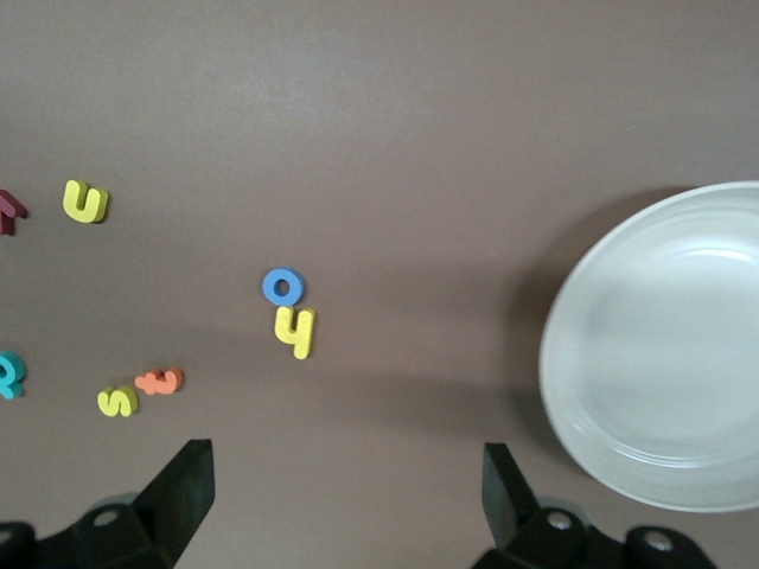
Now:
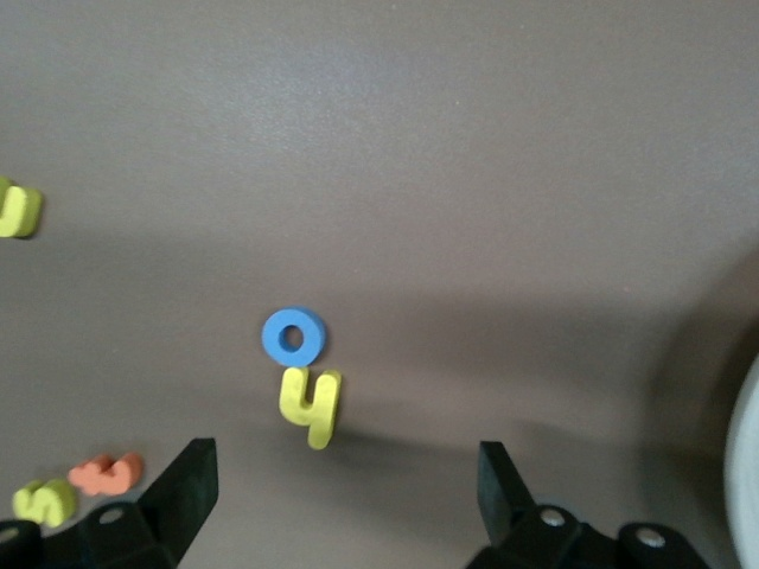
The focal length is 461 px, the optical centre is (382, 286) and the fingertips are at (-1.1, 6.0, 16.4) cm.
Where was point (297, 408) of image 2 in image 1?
[286, 332]
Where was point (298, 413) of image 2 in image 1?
[287, 336]
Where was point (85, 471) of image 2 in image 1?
[146, 378]
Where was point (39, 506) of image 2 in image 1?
[115, 403]
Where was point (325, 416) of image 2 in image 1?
[305, 338]
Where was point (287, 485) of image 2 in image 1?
[281, 383]
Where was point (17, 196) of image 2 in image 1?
[93, 194]
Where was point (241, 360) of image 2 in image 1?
[248, 303]
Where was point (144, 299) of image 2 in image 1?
[181, 263]
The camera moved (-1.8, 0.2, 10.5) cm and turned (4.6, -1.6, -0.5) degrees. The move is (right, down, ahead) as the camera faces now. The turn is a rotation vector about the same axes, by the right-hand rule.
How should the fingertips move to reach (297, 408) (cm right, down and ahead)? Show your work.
Same point in image 1: (286, 332)
Lens distortion: small
With the camera's turn undone = (286, 332) rotated by (-4.6, 1.6, 0.5) degrees = (298, 369)
Shift in y = 369 - 408 = -39 px
Pixels from centre = 369 - 286 = 83 px
Depth = (focal length * move down - pixels from centre * move ahead) / shift = (461 * 0.2 - 83 * 10.5) / (-39) = (92.2 - 871.5) / (-39) = -779.3 / (-39) = 20.0 cm
Right of the camera = (x - centre x) * depth / focal length = (297 - 382) * 20.0 / 461 = -3.7 cm
Down from the camera = (y - centre y) * depth / focal length = (408 - 286) * 20.0 / 461 = 5.3 cm
Offset = (right, down, depth) - fingertips = (-3.7, 5.3, 20.0) - (-1.1, 6.0, 16.4) = (-2.6, -0.7, 3.6) cm
Would the fingertips close on that exact spot? no
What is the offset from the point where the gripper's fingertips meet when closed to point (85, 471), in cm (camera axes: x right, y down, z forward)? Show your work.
Same point in image 1: (146, 378)
Lens distortion: small
With the camera's turn undone = (146, 378) rotated by (-4.6, 1.6, 0.5) degrees = (157, 414)
Shift in x = 157 - 85 = 72 px
Pixels from centre = 157 - 382 = -225 px
Depth = (focal length * move right - pixels from centre * move ahead) / shift = (461 * (-1.8) - (-225) * 10.5) / 72 = (-829.8 - (-2362.5)) / 72 = 1532.7 / 72 = 21.3 cm
Right of the camera ≈ -13.9 cm
Down from the camera ≈ 8.6 cm
Offset = (right, down, depth) - fingertips = (-13.9, 8.6, 21.3) - (-1.1, 6.0, 16.4) = (-12.8, 2.6, 4.9) cm
Would the fingertips close on that exact spot? no
